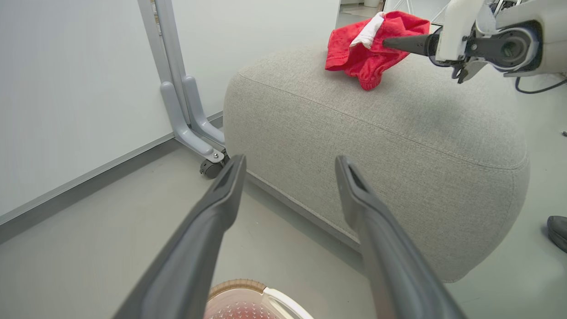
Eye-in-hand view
Depth difference? the spot at pixel (x=100, y=143) vs. the spot at pixel (x=478, y=152).
1) 270 mm
2) 160 mm
1) 270 mm
The spot at pixel (x=235, y=258): less than 1000 mm from camera?
1) Yes
2) No
1) Yes
Taking depth into account, what's the distance between the spot at pixel (x=100, y=143) and the spot at pixel (x=227, y=36)?
1) 487 mm
2) 240 mm
1) 487 mm
how far apart the spot at pixel (x=235, y=258) and the spot at pixel (x=88, y=202)
1) 431 mm
2) 152 mm
3) 256 mm
1) 431 mm
What distance separates the spot at pixel (x=511, y=149) from the camera?
1) 866 mm
2) 285 mm
3) 598 mm
4) 413 mm
2) 285 mm
Which is nearer to us in this shot, the spot at pixel (x=227, y=36) or the spot at pixel (x=193, y=230)?
1) the spot at pixel (x=227, y=36)
2) the spot at pixel (x=193, y=230)
2) the spot at pixel (x=193, y=230)
Let me know the depth of the spot at pixel (x=88, y=202).
1) 1683 mm
2) 577 mm
3) 985 mm
2) 577 mm
